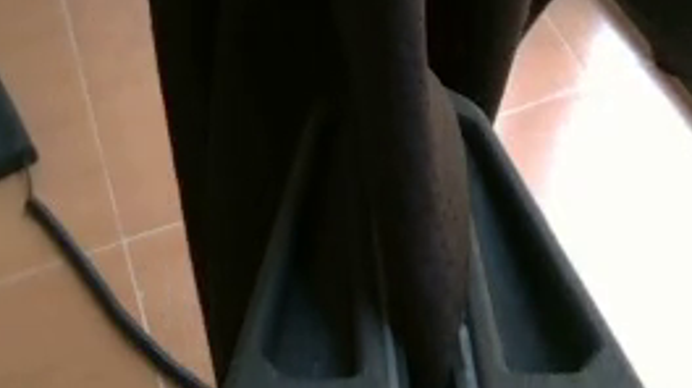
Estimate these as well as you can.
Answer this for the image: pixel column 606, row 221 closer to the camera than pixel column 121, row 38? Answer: Yep
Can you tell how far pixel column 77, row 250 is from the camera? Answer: Approximately 130 cm.
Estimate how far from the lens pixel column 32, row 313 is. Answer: The camera is 125 cm from pixel column 32, row 313.
